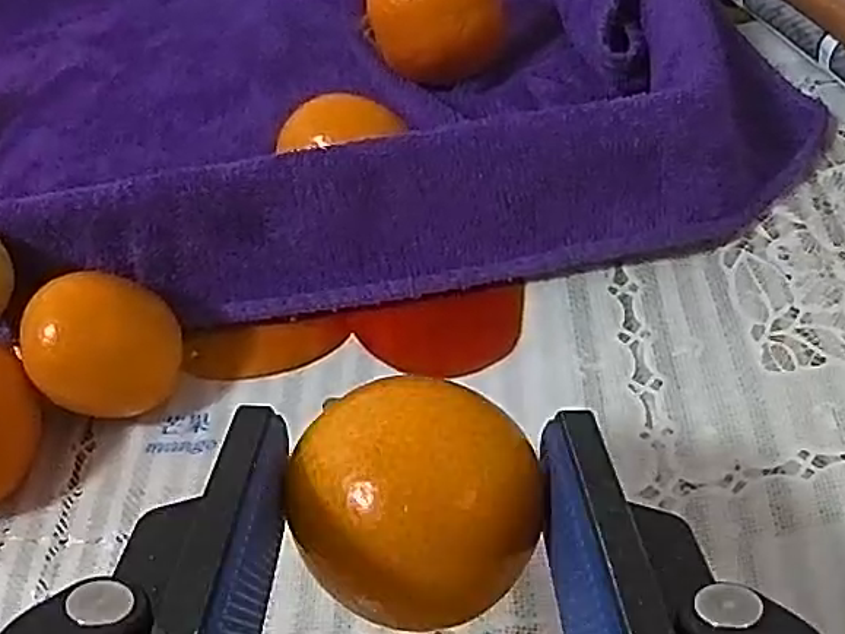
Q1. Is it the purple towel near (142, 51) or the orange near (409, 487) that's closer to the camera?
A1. The orange.

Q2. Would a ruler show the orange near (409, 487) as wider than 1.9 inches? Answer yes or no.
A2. No.

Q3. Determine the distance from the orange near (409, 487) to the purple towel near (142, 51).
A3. 25.6 centimetres.

